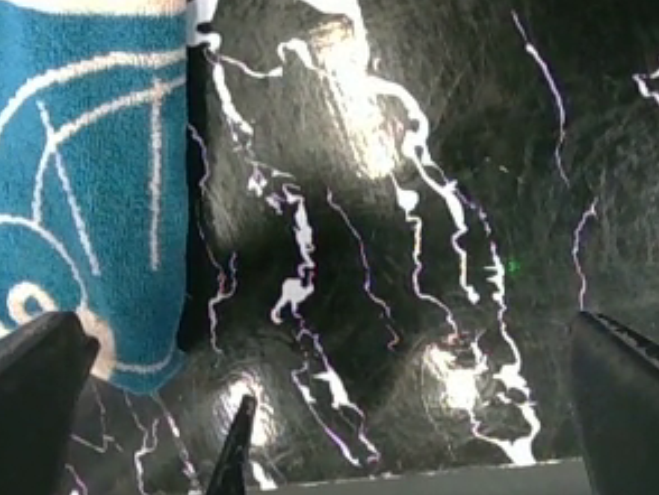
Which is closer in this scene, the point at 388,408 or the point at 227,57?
the point at 227,57

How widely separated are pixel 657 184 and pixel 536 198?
1.39 inches

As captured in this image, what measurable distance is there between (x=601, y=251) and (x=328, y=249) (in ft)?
0.30

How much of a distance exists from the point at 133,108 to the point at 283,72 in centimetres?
5.0

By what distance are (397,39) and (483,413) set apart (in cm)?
13.0

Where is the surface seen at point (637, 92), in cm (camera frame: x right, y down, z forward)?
(8.8, -4.4, 24.7)

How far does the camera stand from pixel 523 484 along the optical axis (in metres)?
0.31

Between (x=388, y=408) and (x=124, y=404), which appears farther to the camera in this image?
(x=124, y=404)

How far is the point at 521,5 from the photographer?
25.0 cm

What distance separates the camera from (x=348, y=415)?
324 mm

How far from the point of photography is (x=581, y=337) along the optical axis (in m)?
0.14

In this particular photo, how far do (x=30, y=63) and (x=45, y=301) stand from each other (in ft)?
0.29

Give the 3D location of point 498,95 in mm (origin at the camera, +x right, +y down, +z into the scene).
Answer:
(51, -46, 262)

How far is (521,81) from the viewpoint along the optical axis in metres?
0.26

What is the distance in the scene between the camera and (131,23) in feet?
0.89

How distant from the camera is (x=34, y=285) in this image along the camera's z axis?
0.33m

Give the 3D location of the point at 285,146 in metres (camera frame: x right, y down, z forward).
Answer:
(-0.015, -0.034, 0.294)

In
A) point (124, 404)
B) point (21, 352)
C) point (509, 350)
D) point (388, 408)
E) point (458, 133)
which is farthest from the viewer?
point (124, 404)

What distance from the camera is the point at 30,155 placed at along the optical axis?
0.30 m

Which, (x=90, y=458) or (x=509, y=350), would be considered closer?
(x=509, y=350)

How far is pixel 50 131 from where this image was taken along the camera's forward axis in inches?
11.50

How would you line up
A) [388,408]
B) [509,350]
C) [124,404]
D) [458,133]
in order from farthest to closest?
1. [124,404]
2. [388,408]
3. [509,350]
4. [458,133]

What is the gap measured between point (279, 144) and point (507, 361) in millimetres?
105
